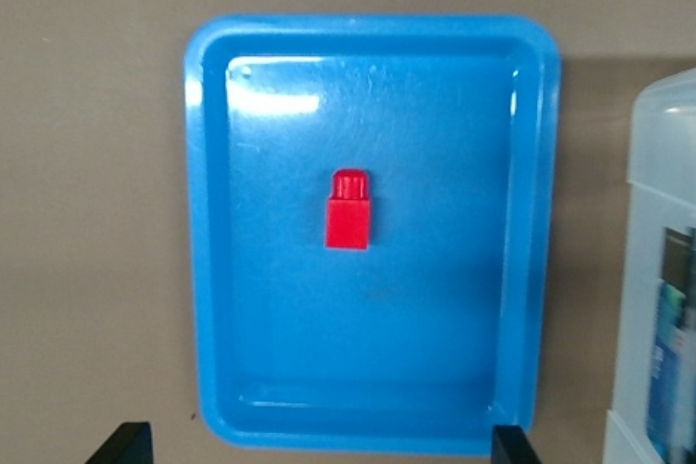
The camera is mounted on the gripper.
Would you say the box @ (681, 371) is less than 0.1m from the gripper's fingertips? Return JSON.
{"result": false}
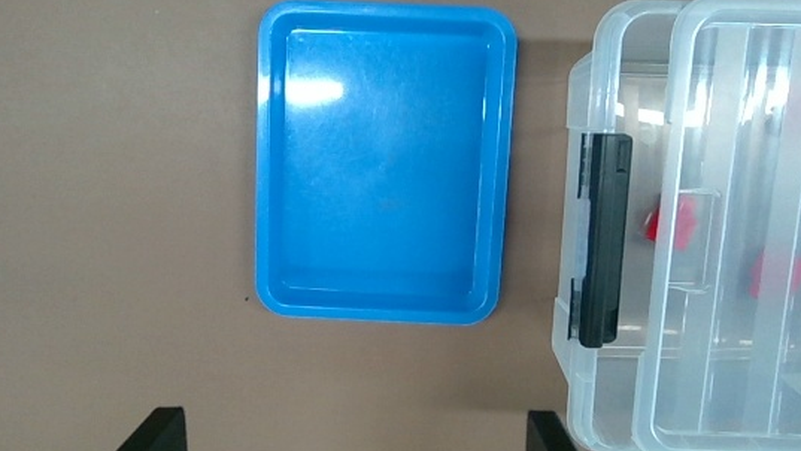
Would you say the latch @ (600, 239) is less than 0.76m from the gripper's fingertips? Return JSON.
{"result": true}
